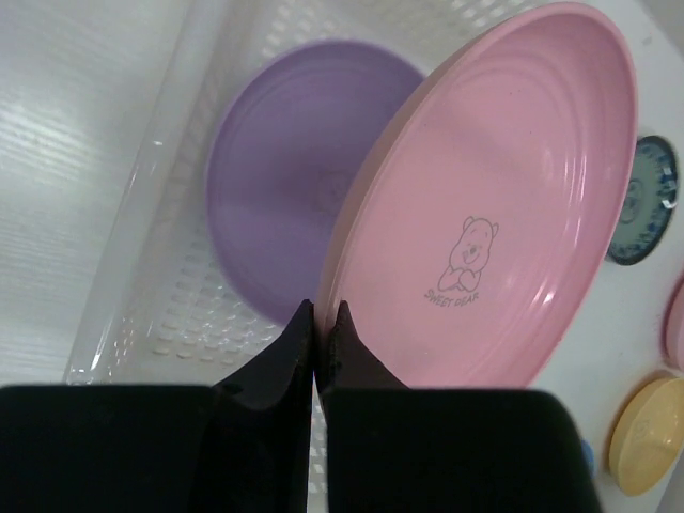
> Depth of the point at [412, 65] from the viewer? Answer in a sentence.
The point at [412, 65] lies at roughly 12.1 in from the camera.
> Work out whether the point at [305, 345] or the point at [305, 206] is the more distant one. Answer in a sentence.
Comparing the point at [305, 345] with the point at [305, 206], the object at greater depth is the point at [305, 206].
> depth check: the point at [136, 307] beyond the point at [603, 456]? Answer yes or no.
No
> What's the camera's distance to the point at [66, 389]? Answer in a sentence.
The range from the camera to the point at [66, 389] is 1.3 in.
